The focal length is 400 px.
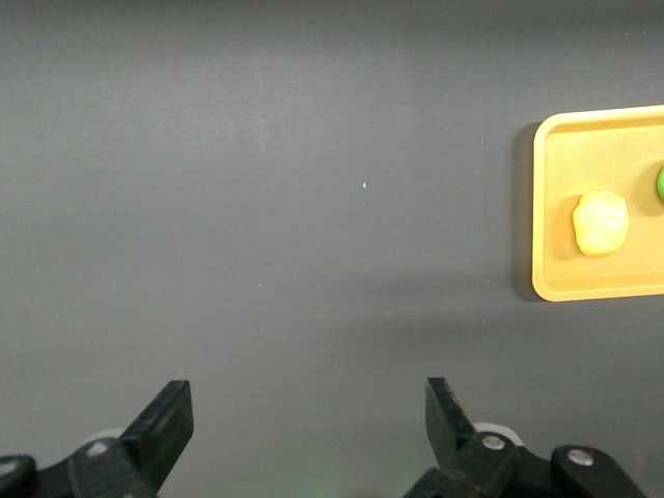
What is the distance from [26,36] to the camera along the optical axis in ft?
1.84

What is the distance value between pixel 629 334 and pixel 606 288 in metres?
0.10

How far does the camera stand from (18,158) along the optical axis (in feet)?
1.95

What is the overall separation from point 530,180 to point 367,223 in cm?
24.5

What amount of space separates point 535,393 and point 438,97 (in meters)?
0.49

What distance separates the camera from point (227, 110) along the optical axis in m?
0.57

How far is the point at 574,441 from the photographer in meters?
0.66

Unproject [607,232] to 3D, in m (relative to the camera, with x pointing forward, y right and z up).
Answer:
(0.542, 0.371, 0.028)

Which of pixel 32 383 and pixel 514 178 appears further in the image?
pixel 32 383

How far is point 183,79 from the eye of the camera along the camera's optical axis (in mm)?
567

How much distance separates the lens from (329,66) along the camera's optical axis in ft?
1.84

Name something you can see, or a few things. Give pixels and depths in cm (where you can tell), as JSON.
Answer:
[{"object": "tray", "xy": [555, 208], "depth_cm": 58.7}, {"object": "potato", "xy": [601, 223], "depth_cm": 54.2}, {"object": "apple", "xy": [659, 184]}]

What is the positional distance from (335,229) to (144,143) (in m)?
0.31

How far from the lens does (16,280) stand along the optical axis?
630mm

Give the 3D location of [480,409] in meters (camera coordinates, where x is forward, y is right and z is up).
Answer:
(0.655, 0.239, -0.256)

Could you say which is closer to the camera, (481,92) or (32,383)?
(481,92)

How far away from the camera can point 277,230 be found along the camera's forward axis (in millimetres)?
607
